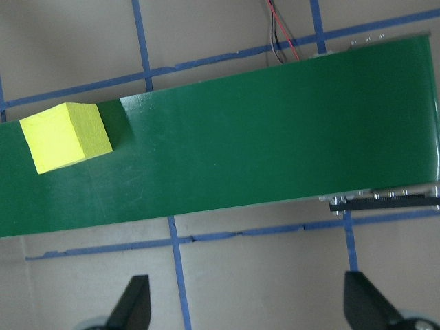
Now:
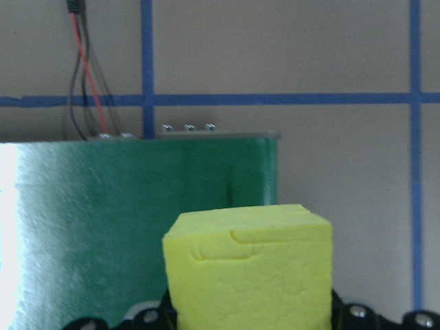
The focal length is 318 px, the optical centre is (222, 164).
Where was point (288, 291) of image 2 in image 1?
out of view
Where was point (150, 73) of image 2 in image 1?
[319, 18]
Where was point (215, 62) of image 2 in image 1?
[364, 1]
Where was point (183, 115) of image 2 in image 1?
[345, 42]
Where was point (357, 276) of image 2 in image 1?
out of view
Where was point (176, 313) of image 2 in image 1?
on the gripper
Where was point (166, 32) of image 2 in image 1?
out of view
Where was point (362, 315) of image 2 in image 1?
on the gripper
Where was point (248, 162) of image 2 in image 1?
[413, 52]
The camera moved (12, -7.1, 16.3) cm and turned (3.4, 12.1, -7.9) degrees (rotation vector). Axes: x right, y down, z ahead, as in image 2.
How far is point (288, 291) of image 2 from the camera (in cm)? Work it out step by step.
In image 1: out of view, so can't triangulate
Depth ≈ 11.0 cm
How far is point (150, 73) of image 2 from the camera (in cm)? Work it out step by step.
In image 1: (319, 18)
Lens distortion: small
With the camera's turn undone = (319, 18) rotated by (-3.4, -12.1, 7.9) degrees = (264, 55)
Disparity in x = 264 - 150 = 114 px
Pixels from centre = 264 - 222 = 42 px
Depth = (focal length * move right - pixels from centre * move ahead) / disparity = (318 * 12 - 42 * 16.3) / 114 = (3816 - 684.6) / 114 = 3131.4 / 114 = 27.5 cm
